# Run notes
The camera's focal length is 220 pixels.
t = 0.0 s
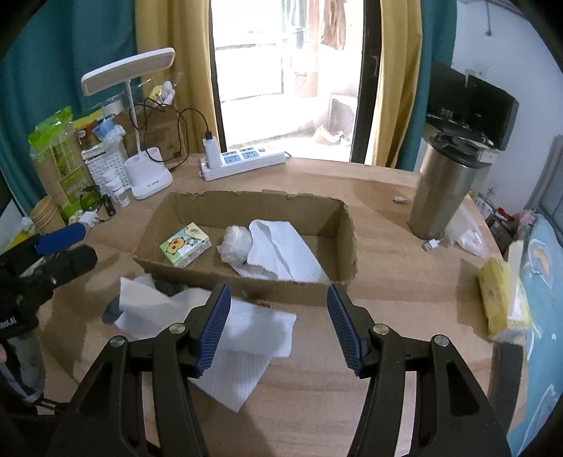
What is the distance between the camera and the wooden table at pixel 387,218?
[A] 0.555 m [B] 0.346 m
B
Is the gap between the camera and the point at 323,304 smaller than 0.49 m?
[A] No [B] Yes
B
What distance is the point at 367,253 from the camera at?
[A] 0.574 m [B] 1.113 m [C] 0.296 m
C
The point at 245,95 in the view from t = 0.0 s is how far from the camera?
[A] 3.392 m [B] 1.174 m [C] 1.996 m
C
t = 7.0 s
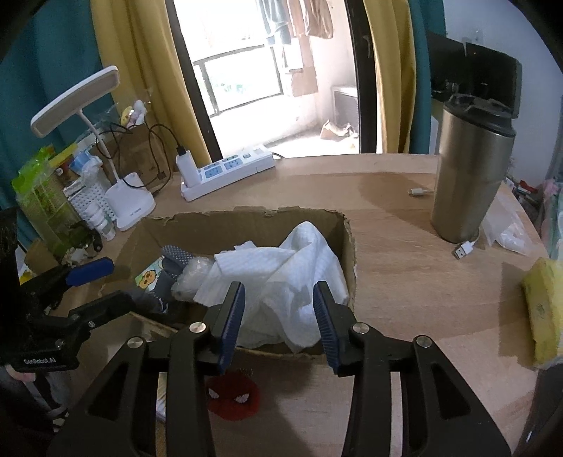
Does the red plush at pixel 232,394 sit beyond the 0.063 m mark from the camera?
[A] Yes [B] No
A
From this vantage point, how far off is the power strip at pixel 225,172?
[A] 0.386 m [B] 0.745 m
A
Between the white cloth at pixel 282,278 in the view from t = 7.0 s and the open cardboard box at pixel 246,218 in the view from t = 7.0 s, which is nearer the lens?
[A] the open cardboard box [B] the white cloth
B
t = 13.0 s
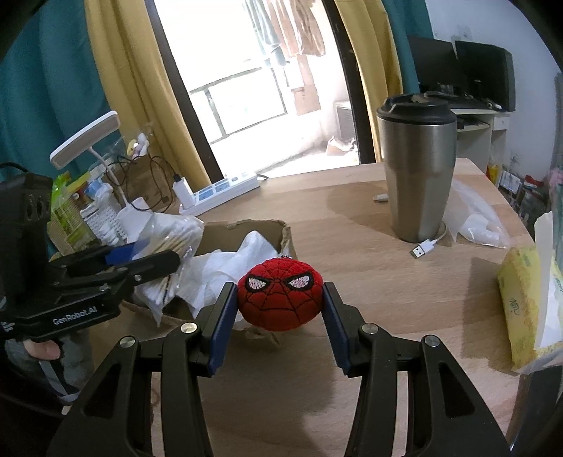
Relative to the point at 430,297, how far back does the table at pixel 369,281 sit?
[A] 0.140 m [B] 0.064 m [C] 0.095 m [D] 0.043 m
D
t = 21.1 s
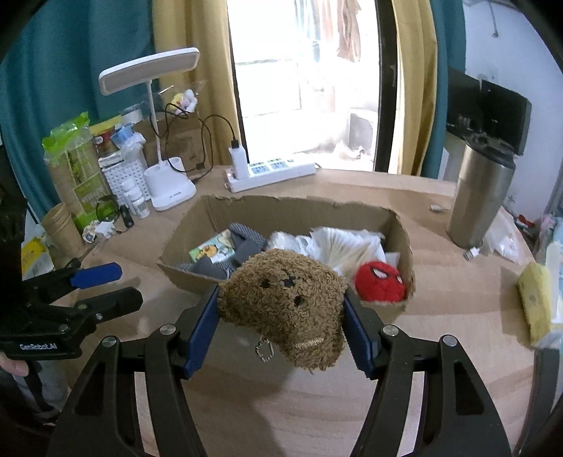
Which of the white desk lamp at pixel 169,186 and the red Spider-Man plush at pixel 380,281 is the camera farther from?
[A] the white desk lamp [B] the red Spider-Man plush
A
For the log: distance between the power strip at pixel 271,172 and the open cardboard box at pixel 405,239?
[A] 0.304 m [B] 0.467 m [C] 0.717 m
A
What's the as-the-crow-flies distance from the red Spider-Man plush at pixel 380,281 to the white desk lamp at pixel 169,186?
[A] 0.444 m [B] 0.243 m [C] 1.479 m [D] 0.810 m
A
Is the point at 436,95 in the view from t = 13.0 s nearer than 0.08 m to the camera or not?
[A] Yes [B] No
B
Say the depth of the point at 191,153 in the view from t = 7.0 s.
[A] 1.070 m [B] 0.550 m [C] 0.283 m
B
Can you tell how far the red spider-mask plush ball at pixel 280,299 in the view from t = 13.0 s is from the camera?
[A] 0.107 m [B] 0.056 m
A
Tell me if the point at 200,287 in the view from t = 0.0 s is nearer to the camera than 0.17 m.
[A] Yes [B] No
B
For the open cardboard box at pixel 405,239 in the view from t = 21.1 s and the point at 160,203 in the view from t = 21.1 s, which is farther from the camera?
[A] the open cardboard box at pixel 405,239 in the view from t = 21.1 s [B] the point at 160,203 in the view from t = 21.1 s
B
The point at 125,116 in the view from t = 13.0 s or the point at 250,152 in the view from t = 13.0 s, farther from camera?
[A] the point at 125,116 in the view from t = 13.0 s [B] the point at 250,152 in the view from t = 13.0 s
B
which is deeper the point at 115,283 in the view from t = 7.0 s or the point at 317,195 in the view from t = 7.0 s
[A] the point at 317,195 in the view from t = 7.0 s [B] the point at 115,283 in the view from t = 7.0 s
A
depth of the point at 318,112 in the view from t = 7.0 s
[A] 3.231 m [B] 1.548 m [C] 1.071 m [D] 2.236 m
D
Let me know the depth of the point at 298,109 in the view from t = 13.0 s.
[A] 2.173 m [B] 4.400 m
A
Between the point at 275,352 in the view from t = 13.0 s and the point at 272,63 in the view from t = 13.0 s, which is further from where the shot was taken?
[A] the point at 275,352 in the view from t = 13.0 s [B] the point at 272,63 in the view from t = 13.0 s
B
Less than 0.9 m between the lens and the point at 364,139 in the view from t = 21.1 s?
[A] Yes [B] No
B
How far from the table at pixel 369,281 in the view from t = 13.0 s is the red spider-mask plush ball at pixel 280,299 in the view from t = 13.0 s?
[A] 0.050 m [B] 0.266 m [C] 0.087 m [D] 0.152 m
D
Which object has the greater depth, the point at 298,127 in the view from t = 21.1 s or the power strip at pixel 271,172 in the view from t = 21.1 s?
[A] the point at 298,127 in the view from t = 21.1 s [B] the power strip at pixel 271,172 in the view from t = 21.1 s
A
